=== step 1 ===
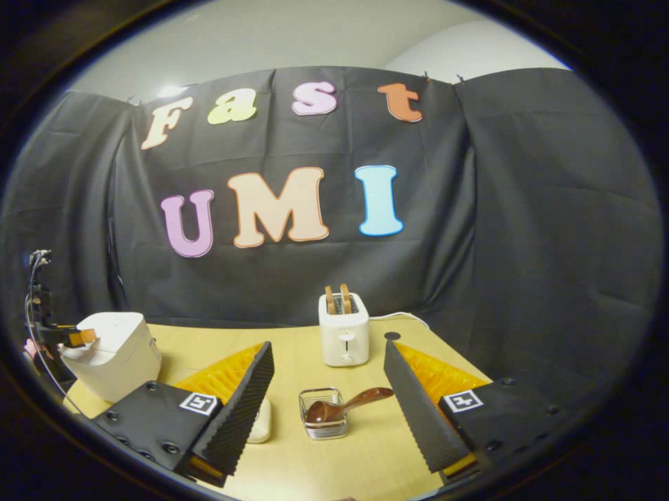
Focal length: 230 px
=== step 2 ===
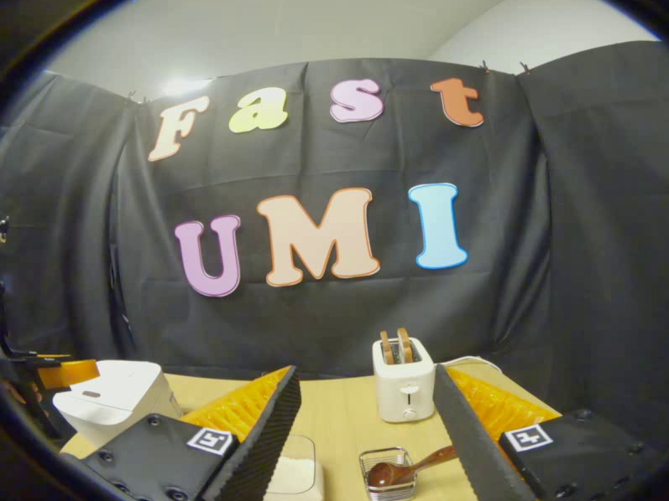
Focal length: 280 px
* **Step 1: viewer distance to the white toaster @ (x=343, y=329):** 47.7 cm
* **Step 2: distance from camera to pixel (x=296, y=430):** 47.7 cm
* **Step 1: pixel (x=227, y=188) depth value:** 72.5 cm
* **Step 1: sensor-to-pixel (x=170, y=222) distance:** 70.7 cm
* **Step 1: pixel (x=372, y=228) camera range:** 77.5 cm
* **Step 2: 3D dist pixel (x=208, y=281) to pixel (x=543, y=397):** 125.2 cm
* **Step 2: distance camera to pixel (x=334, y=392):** 63.8 cm
